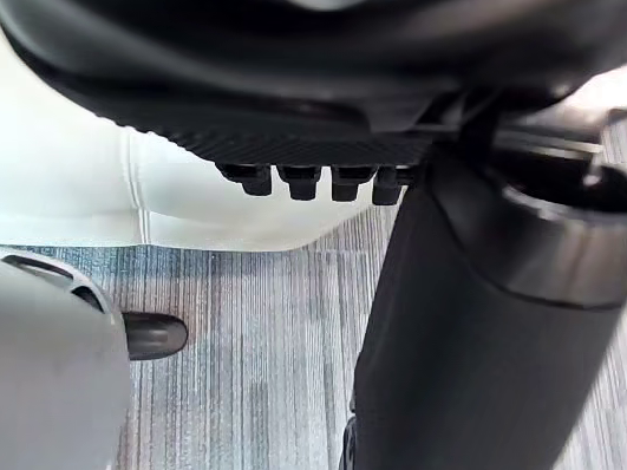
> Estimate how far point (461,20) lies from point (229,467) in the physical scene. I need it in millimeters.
A straight line from point (229,467) to point (461,20) would be 650 mm long.
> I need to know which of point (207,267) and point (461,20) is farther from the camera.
Depth comparison of point (207,267) and point (461,20): the farther is point (207,267).
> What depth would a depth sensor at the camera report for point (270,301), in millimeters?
The scene depth at point (270,301) is 610 mm.
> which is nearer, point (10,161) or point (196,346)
Measured from the camera, the closer of point (10,161) and point (196,346) is point (10,161).
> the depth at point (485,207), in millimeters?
The photo places point (485,207) at a depth of 44 mm.
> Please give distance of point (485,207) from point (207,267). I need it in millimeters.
The Euclidean distance from point (485,207) to point (207,267) measures 589 mm.
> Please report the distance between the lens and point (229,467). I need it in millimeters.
The estimated depth of point (229,467) from the camera is 546 mm.
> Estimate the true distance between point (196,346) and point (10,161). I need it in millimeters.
From point (196,346) to point (10,161) it is 394 mm.
